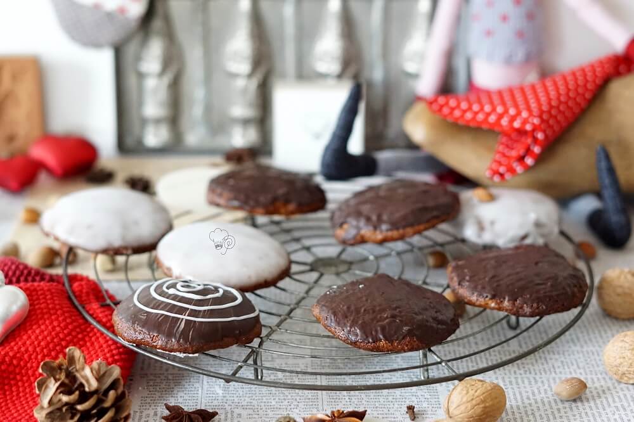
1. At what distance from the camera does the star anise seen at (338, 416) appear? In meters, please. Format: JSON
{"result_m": 0.59}
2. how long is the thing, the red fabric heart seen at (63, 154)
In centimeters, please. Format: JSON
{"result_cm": 6}
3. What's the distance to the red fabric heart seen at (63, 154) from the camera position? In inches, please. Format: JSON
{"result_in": 35}
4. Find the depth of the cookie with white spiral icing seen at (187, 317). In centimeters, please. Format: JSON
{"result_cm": 59}
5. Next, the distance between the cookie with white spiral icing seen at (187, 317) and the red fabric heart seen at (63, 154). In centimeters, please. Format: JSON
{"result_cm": 35}
